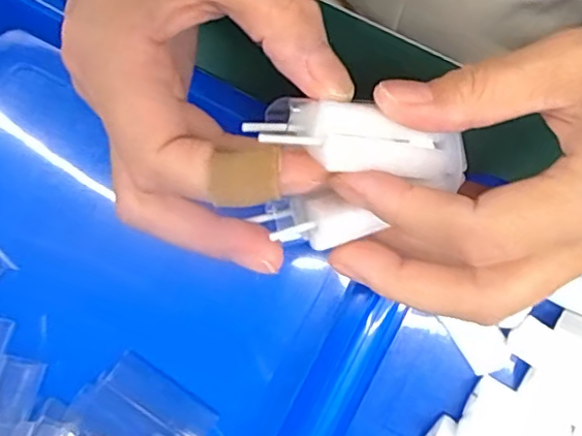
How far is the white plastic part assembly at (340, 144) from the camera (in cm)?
19.6
